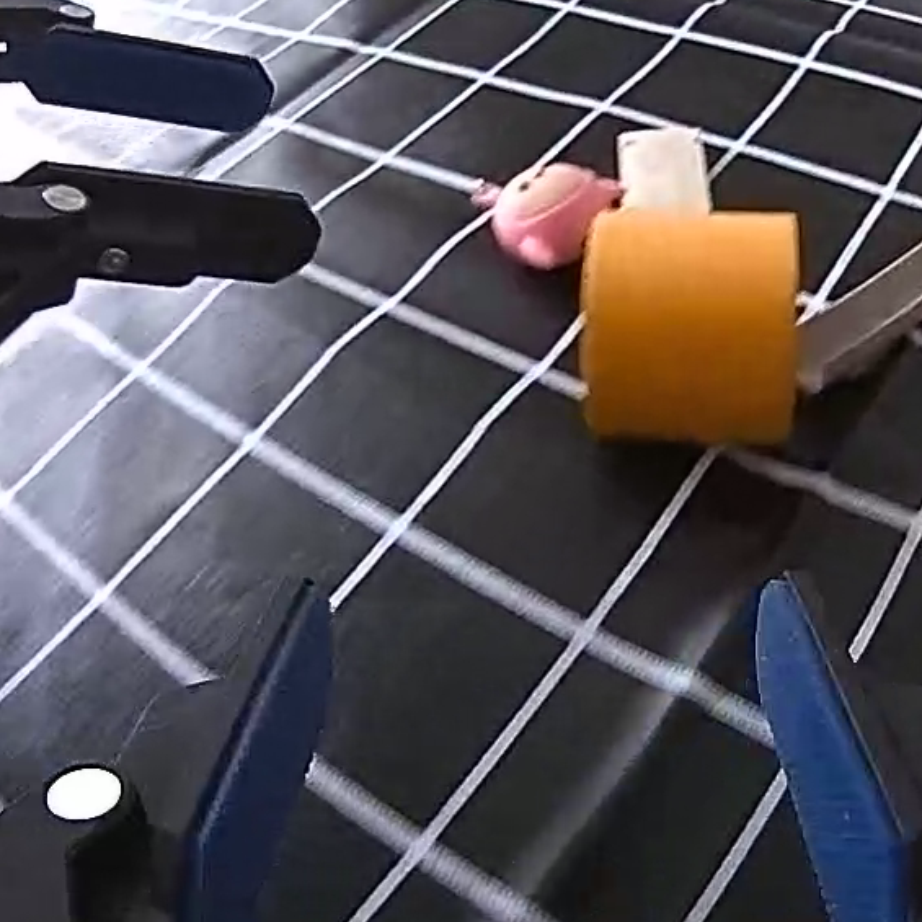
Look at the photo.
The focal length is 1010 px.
If the yellow tape roll were pushed to the left in the image, would it end up nearer the photo's centre? -> yes
For the yellow tape roll to come early in a sideways sweep across the picture, which side should the sweep start on, right or left? -> right
